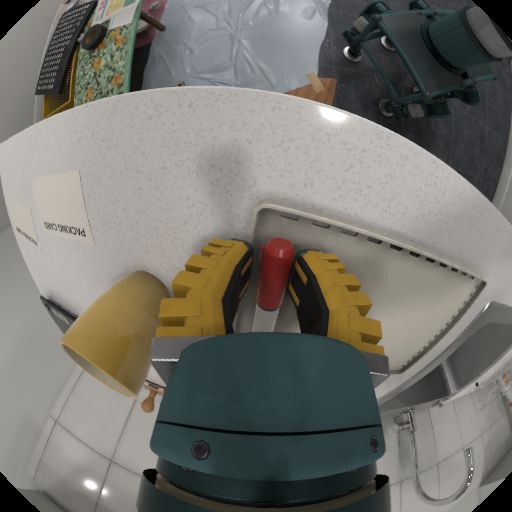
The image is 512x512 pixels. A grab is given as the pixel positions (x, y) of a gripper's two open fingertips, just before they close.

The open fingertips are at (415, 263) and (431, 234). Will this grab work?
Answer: Yes

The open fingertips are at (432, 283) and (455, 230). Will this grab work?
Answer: Yes

